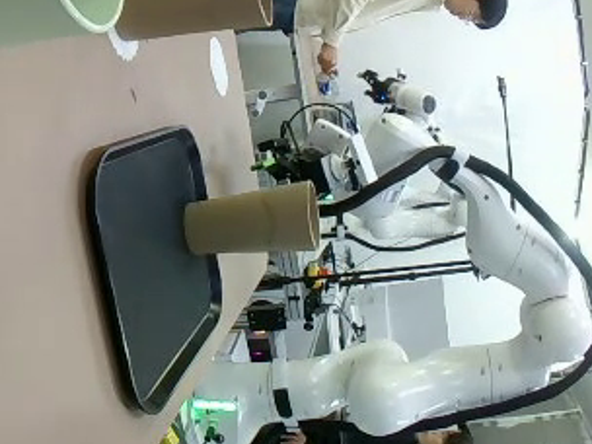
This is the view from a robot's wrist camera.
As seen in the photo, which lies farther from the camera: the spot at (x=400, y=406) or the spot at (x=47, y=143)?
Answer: The spot at (x=400, y=406).
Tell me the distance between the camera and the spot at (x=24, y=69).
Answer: Around 51.3 centimeters.
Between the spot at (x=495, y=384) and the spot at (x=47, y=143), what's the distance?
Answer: Around 84.5 centimeters.
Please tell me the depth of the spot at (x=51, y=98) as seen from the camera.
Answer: Around 55.6 centimeters.
